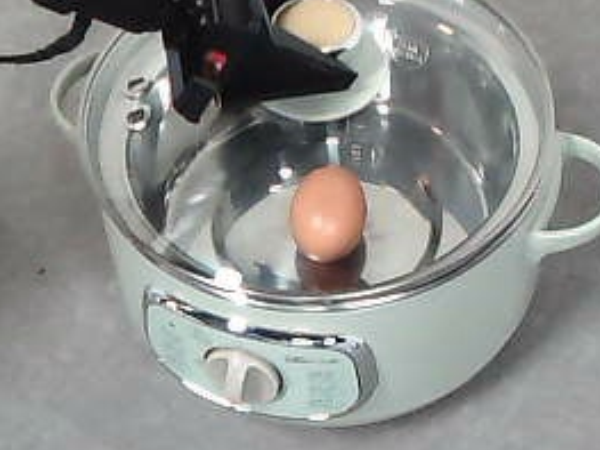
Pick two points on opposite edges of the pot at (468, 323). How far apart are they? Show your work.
Physical size ≈ 24.6 cm
Opposite edges: (124, 298), (548, 80)
Size in the image = sqrt((548 - 124)^2 + (298 - 80)^2) = 477 px
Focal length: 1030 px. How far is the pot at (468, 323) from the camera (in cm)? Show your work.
Distance from the camera = focal length * physical size / size in the image = 1030 * 24.6 / 477 = 53.1 cm
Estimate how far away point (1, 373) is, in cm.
60.6
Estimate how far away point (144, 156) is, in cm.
56.6
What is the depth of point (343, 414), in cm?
51.4
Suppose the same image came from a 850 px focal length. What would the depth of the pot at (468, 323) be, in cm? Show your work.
Distance from the camera = focal length * physical size / size in the image = 850 * 24.6 / 477 = 43.8 cm
